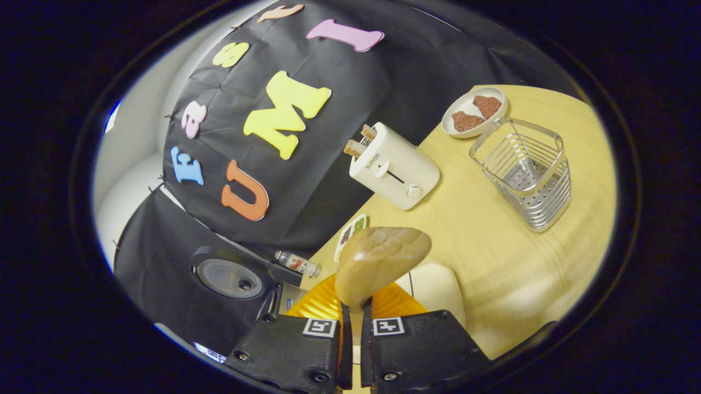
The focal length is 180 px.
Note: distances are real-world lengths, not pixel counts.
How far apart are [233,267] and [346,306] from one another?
1.315 feet

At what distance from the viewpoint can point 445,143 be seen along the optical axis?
42.2cm

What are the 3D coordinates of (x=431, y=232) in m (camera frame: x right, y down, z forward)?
(0.148, 0.067, 0.298)

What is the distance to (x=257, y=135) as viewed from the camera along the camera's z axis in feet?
2.095

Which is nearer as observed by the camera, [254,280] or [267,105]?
[254,280]

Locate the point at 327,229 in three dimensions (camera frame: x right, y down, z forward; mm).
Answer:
(-116, 159, 836)

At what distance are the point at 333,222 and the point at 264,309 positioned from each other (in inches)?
21.20

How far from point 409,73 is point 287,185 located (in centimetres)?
72.3

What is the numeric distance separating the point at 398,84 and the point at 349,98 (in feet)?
0.630

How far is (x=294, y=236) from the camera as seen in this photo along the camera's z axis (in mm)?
868

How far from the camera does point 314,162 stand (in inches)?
26.93

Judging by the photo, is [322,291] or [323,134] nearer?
[322,291]

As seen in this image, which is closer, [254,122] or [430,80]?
[430,80]

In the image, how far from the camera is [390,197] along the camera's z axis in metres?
0.370

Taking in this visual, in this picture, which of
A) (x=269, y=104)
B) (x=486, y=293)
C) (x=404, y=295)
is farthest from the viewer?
(x=269, y=104)

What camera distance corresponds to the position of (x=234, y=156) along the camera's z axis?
0.680 metres

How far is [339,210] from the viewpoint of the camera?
2.563 ft

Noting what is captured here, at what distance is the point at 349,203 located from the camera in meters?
0.760

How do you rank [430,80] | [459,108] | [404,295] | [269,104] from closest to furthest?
[404,295]
[459,108]
[430,80]
[269,104]

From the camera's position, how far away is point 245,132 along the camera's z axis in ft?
2.049

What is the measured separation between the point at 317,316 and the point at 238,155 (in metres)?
0.849

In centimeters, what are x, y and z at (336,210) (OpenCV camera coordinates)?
(-6.8, 5.3, 78.2)

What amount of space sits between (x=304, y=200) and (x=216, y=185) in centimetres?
53.7
